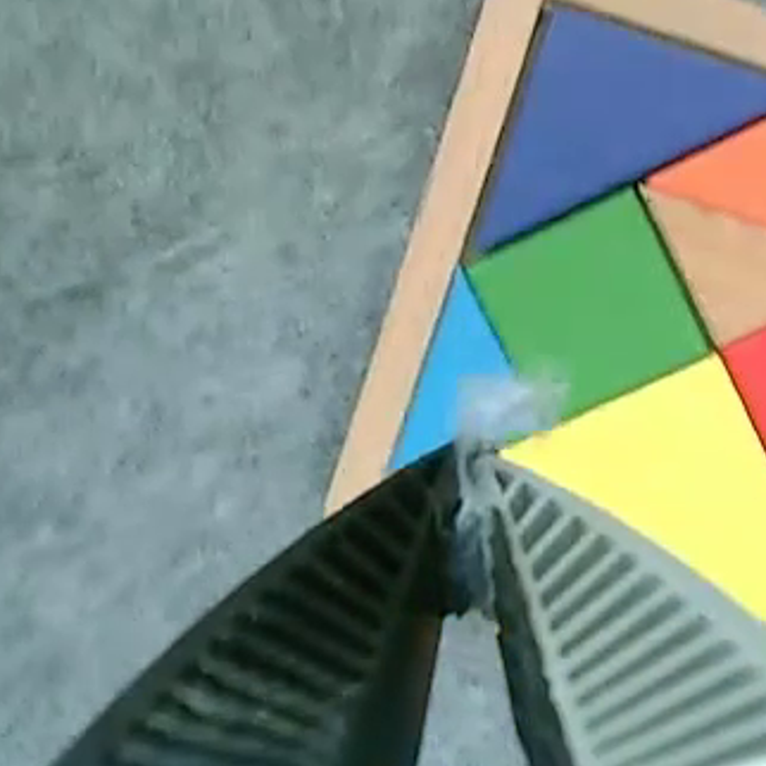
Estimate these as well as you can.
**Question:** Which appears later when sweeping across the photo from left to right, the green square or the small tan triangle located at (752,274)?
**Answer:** the small tan triangle

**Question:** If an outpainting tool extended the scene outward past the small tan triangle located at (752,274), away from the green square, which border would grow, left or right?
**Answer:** right

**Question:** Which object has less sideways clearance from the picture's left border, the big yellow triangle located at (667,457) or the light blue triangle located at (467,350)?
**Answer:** the light blue triangle

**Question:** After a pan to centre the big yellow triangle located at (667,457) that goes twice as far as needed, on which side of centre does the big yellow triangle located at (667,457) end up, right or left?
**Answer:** left

